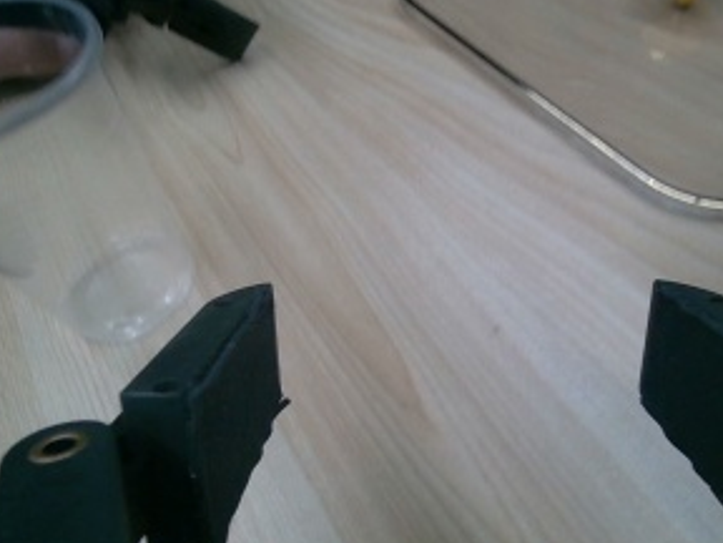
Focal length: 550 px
Estimate depth: point [601, 365]. In centimeters, please. Round it. Leave out the unit. Answer: 17
How far from the camera would you say the cup at [21, 164] is (centimeters)? Round it. Leave out the unit. Answer: 14
Is the gap between the camera and point [591, 265] smaller than 10cm? Answer: No
Work out how far point [520, 390] is from the camera's viewpoint. In centimeters, please. Round it. Leave out the unit. Answer: 17
When you look at this photo, can you tell me which of the two, point [500, 270] or point [171, 167], is positioned farther away from the camera that took it? Answer: point [171, 167]
How far back from the lens is point [684, 169] (centimeters)? Round it. Leave out the unit. Answer: 21
Measure how far point [520, 390] and the cup at [21, 164] are from each other. In centimeters, please. Round it. Leave out the unit. Answer: 15
